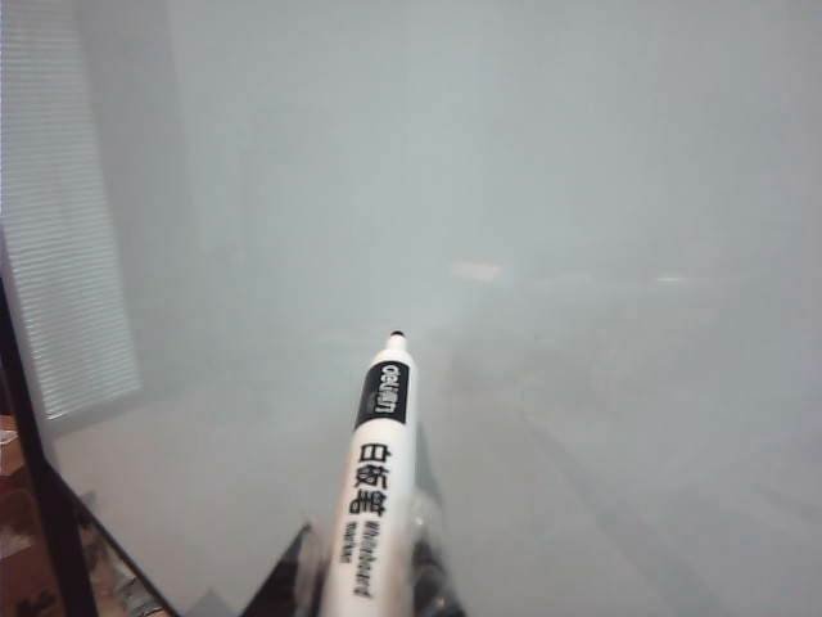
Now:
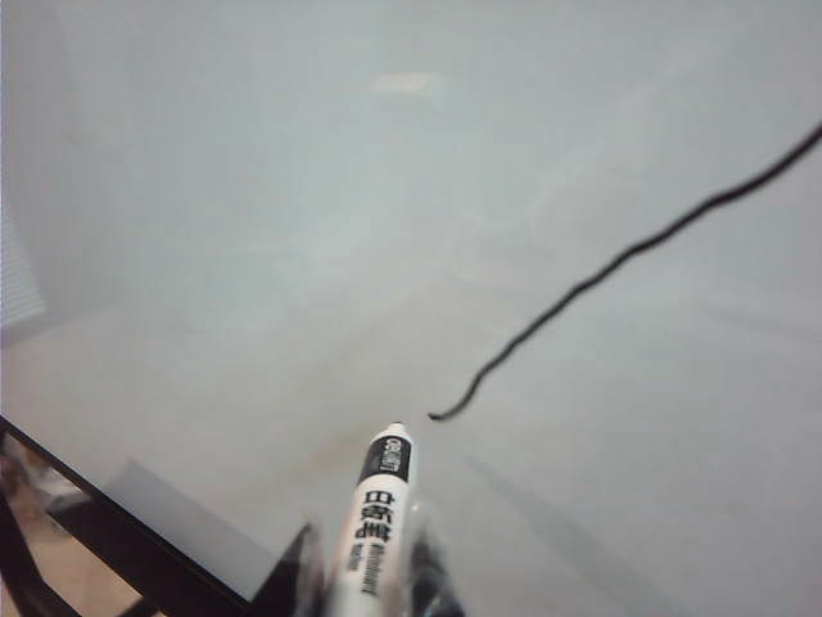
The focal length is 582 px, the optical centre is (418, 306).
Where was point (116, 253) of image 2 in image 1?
[231, 435]
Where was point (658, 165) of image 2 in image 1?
[644, 519]
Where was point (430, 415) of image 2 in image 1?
out of view
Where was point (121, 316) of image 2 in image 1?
[227, 481]
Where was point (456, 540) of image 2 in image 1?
out of view
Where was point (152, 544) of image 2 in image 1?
out of view
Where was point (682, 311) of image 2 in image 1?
out of view
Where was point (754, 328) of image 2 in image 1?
out of view
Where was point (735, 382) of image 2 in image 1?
out of view
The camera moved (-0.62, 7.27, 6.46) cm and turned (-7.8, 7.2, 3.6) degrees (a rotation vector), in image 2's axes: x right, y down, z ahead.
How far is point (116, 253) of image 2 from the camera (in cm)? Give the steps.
In image 1: (231, 435)
Lens distortion: small
Corrected for the turn = (231, 435) rotated by (7.8, -7.2, -3.6) degrees = (158, 372)
Shift in y = 372 - 253 = 119 px
Pixels from centre = 372 - 306 = 66 px
Depth = (focal length × move down - pixels from centre × move ahead) / shift = (582 × 7.27 - 66 × 6.46) / 119 = (4231.14 - 426.36) / 119 = 3804.78 / 119 = 32.0 cm
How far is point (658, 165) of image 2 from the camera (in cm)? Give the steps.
In image 1: (644, 519)
Lens distortion: small
Corrected for the turn = (644, 519) rotated by (7.8, -7.2, -3.6) degrees = (566, 415)
Shift in y = 415 - 165 = 250 px
Pixels from centre = 415 - 306 = 109 px
Depth = (focal length × move down - pixels from centre × move ahead) / shift = (582 × 7.27 - 109 × 6.46) / 250 = (4231.14 - 704.14) / 250 = 3527 / 250 = 14.1 cm
